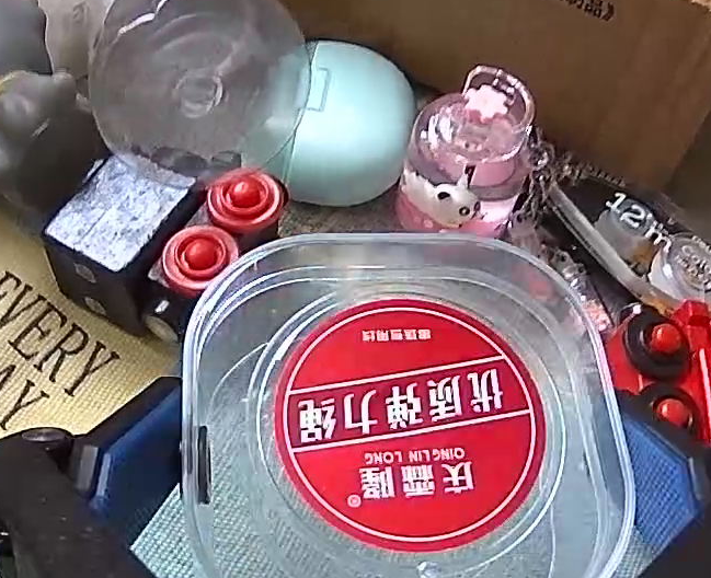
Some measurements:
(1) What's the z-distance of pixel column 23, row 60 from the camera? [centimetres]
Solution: 20.8
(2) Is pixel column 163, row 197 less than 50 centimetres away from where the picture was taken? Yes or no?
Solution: yes
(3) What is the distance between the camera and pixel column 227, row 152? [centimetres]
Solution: 20.2
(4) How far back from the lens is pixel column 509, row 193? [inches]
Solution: 8.4
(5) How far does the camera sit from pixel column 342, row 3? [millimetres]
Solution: 253
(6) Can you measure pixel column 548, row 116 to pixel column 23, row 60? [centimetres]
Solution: 15.7
